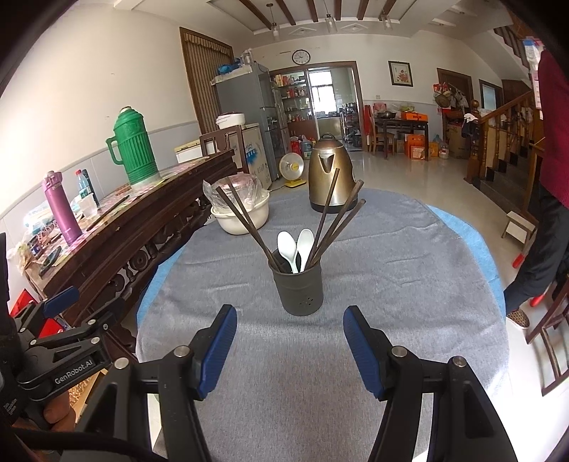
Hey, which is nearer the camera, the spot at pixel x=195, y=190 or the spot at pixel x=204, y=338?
the spot at pixel x=204, y=338
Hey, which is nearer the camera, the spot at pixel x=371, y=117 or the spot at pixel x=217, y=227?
the spot at pixel x=217, y=227
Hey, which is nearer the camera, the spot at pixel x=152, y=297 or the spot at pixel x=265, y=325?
the spot at pixel x=265, y=325
